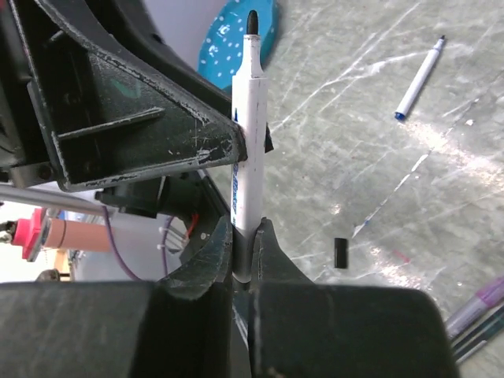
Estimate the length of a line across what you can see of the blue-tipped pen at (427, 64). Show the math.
Actual size ≈ 8.9 cm
Edges: (398, 119), (443, 35)
Size in pixels = √((443 − 398)² + (119 − 35)²) = 95 px
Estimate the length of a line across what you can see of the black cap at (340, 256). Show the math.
Actual size ≈ 3.1 cm
Edges: (340, 238), (340, 268)
Size in pixels = 268 − 238 = 30 px
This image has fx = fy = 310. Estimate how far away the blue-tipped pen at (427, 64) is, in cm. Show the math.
Distance = focal length × actual size ÷ size in pixels = 310 × 8.9 ÷ 95 = 29.0 cm
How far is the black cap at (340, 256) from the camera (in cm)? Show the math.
Distance = focal length × actual size ÷ size in pixels = 310 × 3.1 ÷ 30 = 32.0 cm
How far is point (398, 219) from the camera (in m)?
0.287
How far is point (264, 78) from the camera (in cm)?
10.6
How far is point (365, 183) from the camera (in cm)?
31.9
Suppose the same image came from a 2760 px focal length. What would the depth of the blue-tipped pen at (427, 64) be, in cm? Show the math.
Distance = focal length × actual size ÷ size in pixels = 2760 × 8.9 ÷ 95 = 258.6 cm
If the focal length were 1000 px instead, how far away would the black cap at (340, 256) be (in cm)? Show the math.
Distance = focal length × actual size ÷ size in pixels = 1000 × 3.1 ÷ 30 = 103.3 cm
